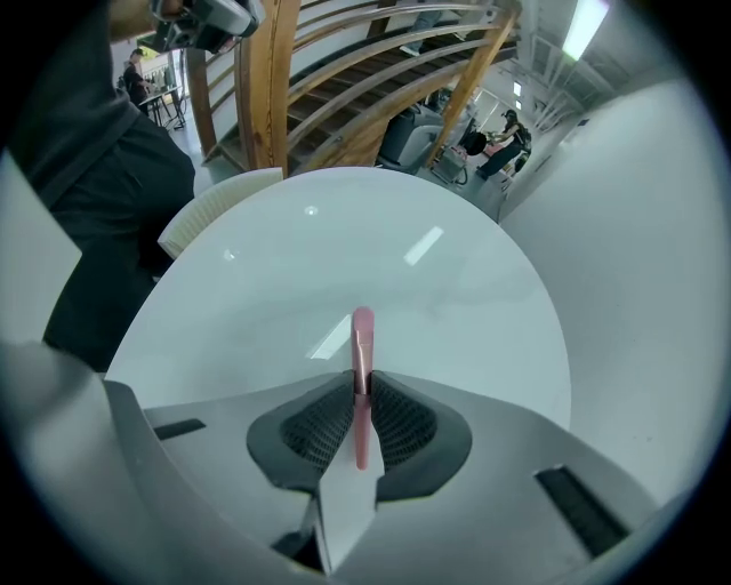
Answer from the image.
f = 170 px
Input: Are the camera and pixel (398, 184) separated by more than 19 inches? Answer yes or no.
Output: no
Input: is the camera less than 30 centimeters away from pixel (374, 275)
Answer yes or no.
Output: yes
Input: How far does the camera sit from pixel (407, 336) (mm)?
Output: 136 millimeters
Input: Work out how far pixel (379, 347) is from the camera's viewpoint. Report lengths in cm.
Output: 12.7 centimeters
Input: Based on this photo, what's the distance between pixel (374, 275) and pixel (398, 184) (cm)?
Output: 16.7 centimeters
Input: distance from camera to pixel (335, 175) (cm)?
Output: 20.3 centimeters
